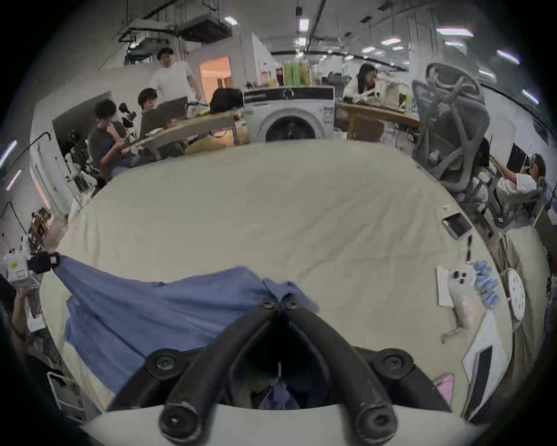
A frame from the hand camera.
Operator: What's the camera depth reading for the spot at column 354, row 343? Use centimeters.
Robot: It's 18 centimeters away.
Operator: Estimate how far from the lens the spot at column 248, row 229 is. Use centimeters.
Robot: 34 centimeters, roughly.
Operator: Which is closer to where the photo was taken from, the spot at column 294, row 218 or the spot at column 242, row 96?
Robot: The spot at column 294, row 218, by the look of it.
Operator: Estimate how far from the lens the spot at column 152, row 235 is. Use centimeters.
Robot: It's about 36 centimeters away.
